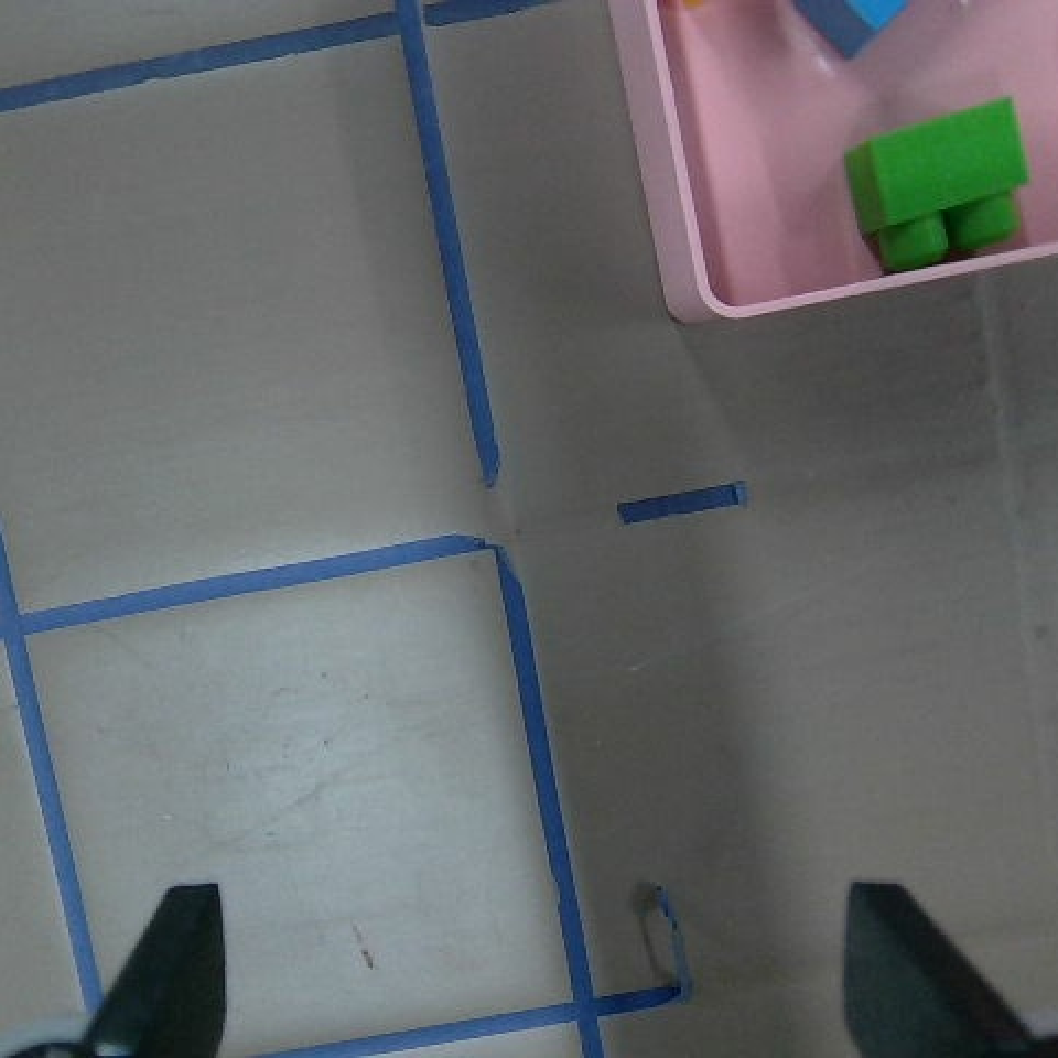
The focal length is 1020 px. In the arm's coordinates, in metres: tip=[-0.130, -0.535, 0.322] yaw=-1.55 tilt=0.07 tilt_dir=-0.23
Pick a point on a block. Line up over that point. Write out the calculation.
Block: at (933, 186)
Where the gripper would land: (482, 624)
Gap right in the picture ≈ 0.196 m
Gap up in the picture ≈ 0.191 m
Picture right, in the arm's axes = (cos(yaw), sin(yaw)) = (cos(-1.55), sin(-1.55)) = (0.021, -1.000)
Picture up, in the arm's axes = (-sin(yaw), cos(yaw)) = (1.000, 0.021)
Move = gap right × picture right + gap up × picture up = 0.196 × (0.021, -1.000) + 0.191 × (1.000, 0.021) = (0.195, -0.192) m
New position = tip + move = (-0.130, -0.535) + (0.195, -0.192) = (0.065, -0.727) m
Length of the move = √(0.195² + (-0.192)²) = 0.274 m
Lined up before moving (within 0.02 m)? 0.274 ≥ 0.02, so no
